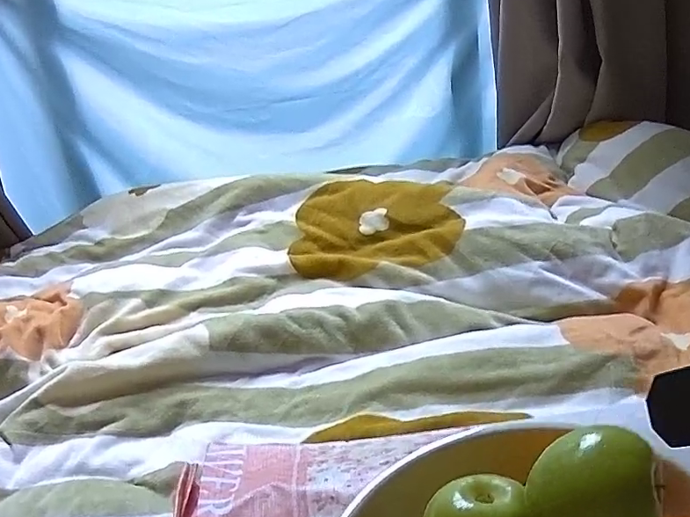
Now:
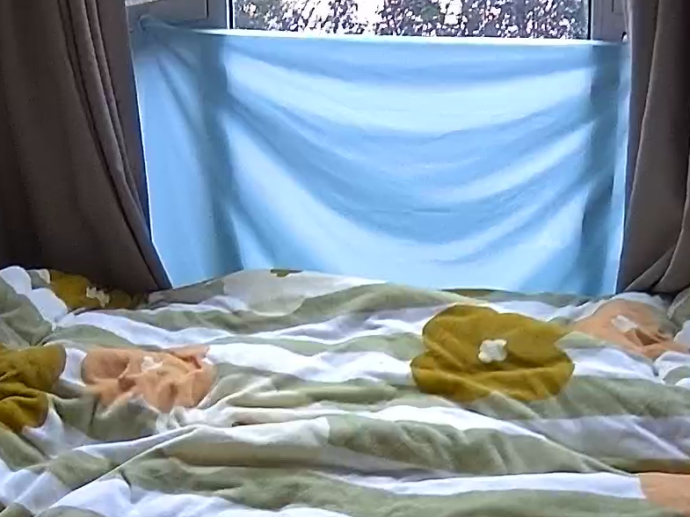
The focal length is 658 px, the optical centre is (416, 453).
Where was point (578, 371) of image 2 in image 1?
[470, 225]
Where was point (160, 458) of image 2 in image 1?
[37, 408]
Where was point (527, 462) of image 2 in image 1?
[431, 328]
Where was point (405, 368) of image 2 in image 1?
[282, 257]
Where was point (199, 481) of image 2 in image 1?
[82, 422]
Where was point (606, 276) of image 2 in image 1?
[484, 135]
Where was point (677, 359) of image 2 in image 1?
[574, 202]
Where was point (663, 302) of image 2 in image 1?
[549, 151]
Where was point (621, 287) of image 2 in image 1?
[502, 143]
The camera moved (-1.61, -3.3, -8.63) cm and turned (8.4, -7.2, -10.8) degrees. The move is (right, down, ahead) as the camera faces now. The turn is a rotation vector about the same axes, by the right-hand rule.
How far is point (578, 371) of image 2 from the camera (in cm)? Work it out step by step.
Same point in image 1: (470, 225)
Lens distortion: too large to triangulate
Estimated depth ≈ 97.7 cm
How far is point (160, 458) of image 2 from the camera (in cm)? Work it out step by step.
Same point in image 1: (37, 408)
Lens distortion: too large to triangulate
Estimated depth ≈ 88.6 cm
